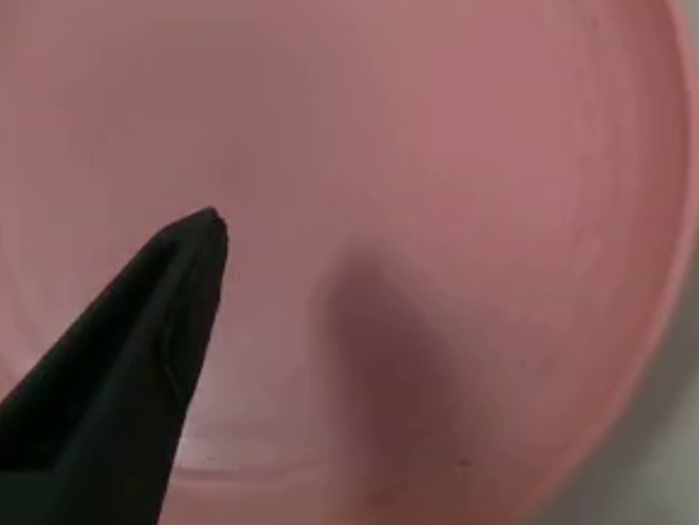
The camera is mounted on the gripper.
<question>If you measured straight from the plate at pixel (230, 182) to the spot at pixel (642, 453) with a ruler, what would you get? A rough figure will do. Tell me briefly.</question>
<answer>My estimate is 99 millimetres.</answer>
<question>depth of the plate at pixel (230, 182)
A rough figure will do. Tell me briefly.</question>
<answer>The camera is 164 millimetres from the plate at pixel (230, 182).</answer>
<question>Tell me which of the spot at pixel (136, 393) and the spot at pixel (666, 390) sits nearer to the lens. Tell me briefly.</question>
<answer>It looks like the spot at pixel (136, 393) is nearer.</answer>
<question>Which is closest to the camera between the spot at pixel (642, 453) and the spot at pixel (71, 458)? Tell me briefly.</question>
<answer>The spot at pixel (71, 458) is closer.</answer>
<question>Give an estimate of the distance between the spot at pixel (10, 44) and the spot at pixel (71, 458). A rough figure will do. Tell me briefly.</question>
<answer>Somewhere around 128 millimetres.</answer>
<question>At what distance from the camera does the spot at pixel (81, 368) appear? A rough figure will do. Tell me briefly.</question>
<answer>90 millimetres.</answer>
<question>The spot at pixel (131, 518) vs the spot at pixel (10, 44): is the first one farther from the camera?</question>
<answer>No</answer>
